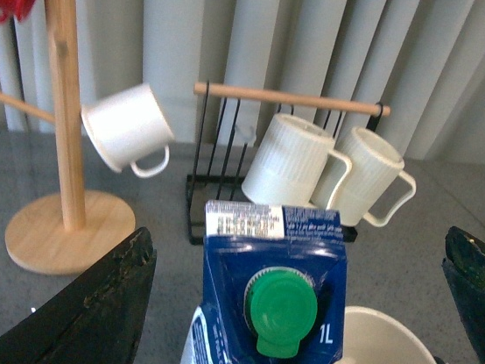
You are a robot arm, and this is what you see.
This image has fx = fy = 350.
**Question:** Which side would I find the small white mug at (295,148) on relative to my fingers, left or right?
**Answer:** right

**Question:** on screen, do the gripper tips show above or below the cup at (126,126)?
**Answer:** below

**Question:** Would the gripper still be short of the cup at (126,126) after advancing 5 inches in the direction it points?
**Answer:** yes

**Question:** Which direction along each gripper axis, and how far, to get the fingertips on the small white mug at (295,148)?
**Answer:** right by 1.0 inches, down by 4.1 inches and forward by 9.6 inches

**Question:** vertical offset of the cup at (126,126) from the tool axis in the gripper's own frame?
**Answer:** down by 2.6 inches

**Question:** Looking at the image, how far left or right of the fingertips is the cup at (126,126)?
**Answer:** left by 5.3 inches

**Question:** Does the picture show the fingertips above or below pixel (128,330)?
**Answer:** above

